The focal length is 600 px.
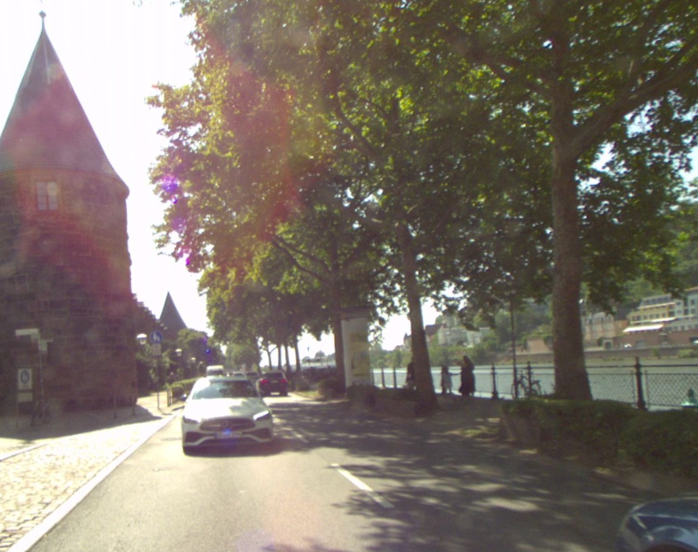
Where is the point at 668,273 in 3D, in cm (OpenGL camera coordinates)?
(983, -17, -2223)

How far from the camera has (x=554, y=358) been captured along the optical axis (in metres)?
12.2

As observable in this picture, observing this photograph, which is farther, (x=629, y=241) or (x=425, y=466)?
(x=629, y=241)

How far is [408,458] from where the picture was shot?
10458 millimetres

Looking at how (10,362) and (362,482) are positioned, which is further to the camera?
(10,362)

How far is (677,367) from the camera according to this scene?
14.2 m

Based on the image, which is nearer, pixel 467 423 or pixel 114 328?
pixel 467 423

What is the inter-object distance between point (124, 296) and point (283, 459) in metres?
22.5

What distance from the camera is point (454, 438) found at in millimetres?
13506

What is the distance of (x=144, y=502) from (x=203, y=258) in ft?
74.2

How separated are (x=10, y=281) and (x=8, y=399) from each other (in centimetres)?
569

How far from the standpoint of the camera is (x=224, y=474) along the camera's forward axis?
30.1ft

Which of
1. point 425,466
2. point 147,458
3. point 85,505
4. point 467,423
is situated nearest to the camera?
point 85,505

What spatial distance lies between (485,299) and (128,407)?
17738 millimetres

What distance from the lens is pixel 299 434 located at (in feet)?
45.9

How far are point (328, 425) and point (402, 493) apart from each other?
9.01 m

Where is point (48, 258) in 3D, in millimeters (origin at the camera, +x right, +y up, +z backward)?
(-14226, 1018, -26616)

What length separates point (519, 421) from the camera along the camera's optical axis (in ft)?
39.2

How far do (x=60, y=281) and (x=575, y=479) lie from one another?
24.5 metres

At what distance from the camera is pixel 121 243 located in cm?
2994

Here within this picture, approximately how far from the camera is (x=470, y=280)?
29.1m

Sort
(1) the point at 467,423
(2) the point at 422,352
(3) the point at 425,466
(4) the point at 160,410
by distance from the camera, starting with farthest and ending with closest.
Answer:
(4) the point at 160,410
(2) the point at 422,352
(1) the point at 467,423
(3) the point at 425,466

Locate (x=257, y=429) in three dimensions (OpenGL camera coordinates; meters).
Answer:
(-1.84, -3.03, -11.67)
